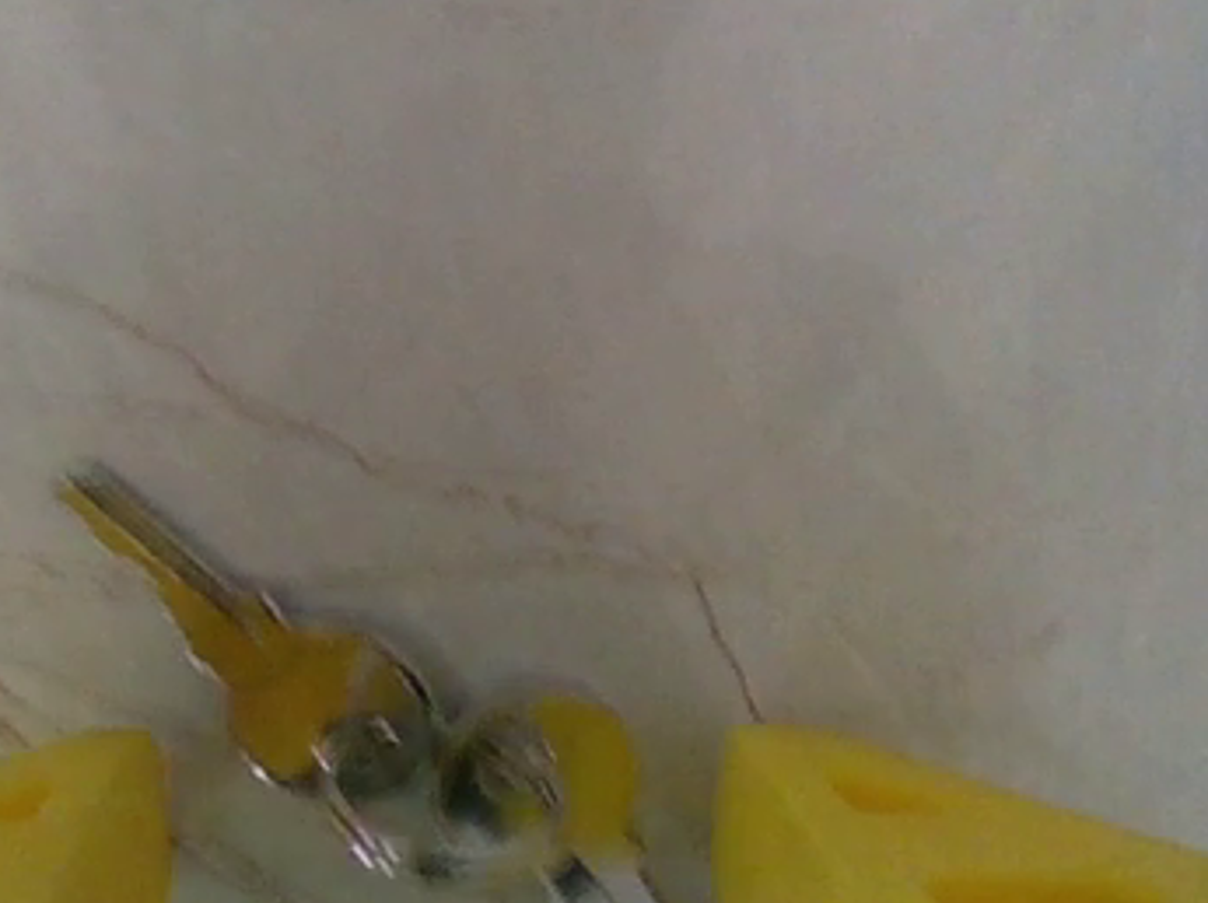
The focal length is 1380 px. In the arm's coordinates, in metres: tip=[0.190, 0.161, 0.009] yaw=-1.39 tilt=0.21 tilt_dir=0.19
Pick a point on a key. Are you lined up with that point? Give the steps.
Key: at (327, 712)
Going straight down, the gripper lands at: (436, 799)
Offset right in the image: about -0.007 m
Offset up in the image: about 0.007 m
Image right, in the arm's axes = (cos(yaw), sin(yaw)) = (cos(-1.39), sin(-1.39)) = (0.180, -0.984)
Image up, in the arm's axes = (-sin(yaw), cos(yaw)) = (0.984, 0.180)
Move = offset right * image right + offset up * image up = -0.007 * (0.180, -0.984) + 0.007 * (0.984, 0.180) = (0.006, 0.008) m
New position = tip + move = (0.190, 0.161) + (0.006, 0.008) = (0.196, 0.169) m
Length of the move = sqrt(0.006^2 + 0.008^2) = 0.010 m
Lined up (within 0.02 m)? 0.010 < 0.02, so yes
